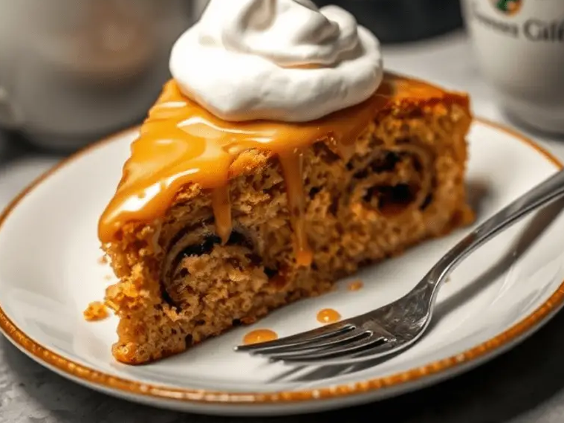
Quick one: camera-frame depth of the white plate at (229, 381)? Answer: 44.2 cm
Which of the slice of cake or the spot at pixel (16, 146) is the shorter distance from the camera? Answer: The slice of cake
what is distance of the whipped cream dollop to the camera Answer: 48.0 cm
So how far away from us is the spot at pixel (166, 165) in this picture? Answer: 46.4 cm
